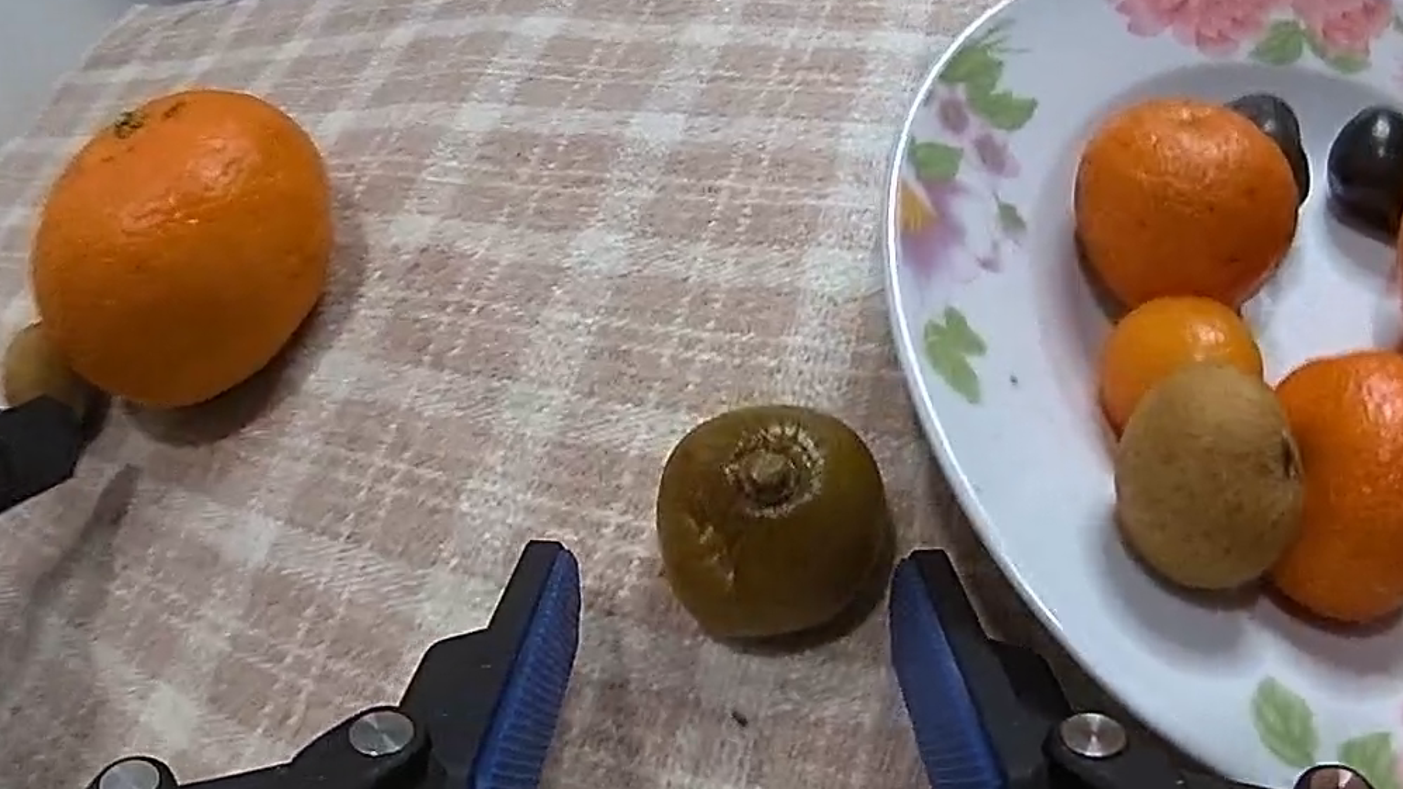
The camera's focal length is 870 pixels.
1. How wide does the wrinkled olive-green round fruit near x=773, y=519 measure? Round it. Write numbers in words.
Three centimetres
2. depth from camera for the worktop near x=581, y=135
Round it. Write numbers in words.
Twenty centimetres
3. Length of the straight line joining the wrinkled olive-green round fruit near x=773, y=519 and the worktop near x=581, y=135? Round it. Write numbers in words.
Twelve centimetres
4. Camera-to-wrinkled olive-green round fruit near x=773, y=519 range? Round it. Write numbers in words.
Eleven centimetres
